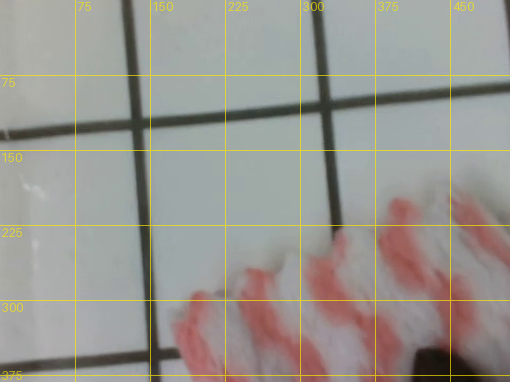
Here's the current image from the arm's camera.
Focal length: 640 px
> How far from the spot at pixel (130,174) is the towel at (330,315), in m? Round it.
0.05 m
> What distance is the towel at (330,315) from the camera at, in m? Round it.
0.12 m
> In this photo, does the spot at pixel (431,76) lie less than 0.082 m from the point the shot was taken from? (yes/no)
No
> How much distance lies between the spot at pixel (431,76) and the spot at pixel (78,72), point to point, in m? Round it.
0.07 m
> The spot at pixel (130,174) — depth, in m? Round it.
0.13 m
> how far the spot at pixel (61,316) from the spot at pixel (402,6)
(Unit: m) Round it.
0.09 m
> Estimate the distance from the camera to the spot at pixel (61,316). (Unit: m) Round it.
0.13 m
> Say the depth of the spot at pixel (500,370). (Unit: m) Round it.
0.12 m
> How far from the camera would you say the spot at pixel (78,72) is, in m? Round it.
0.13 m
